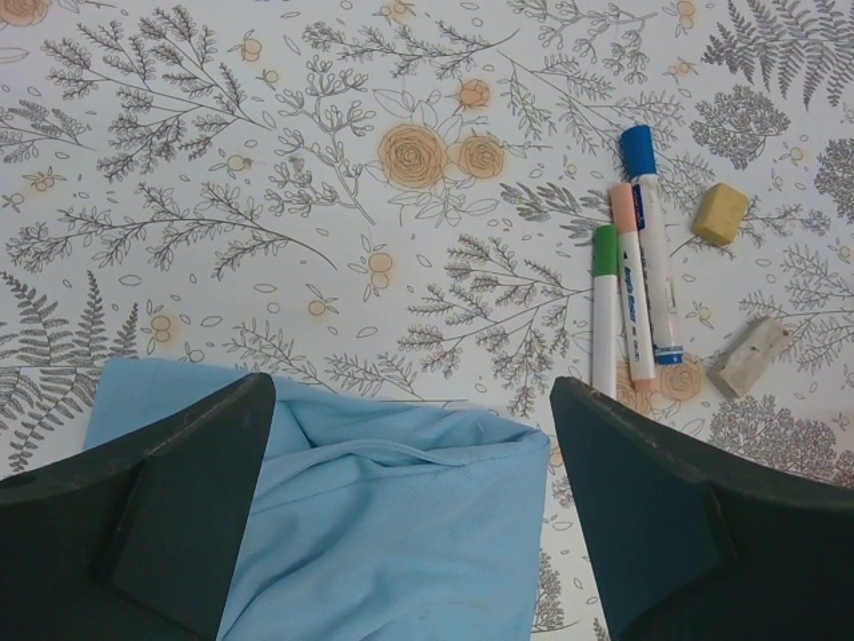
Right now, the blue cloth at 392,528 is 120 mm from the gripper tips.
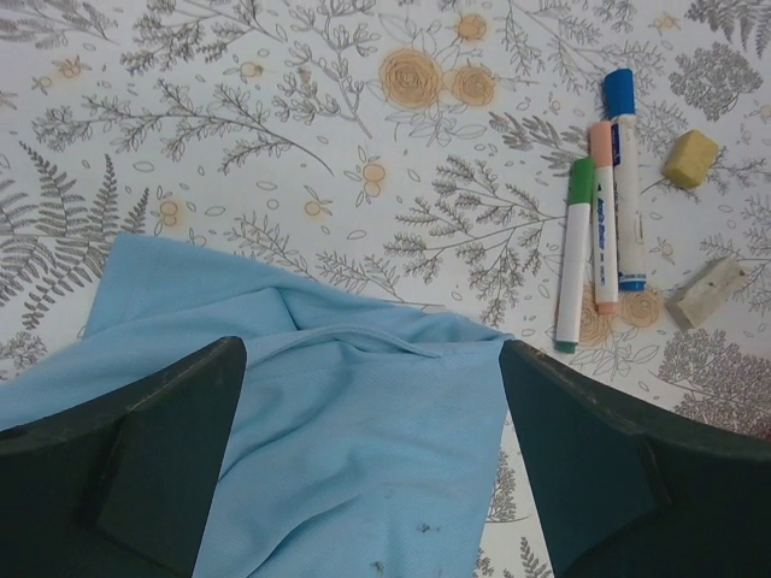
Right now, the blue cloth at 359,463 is 118 mm from the gripper tips.
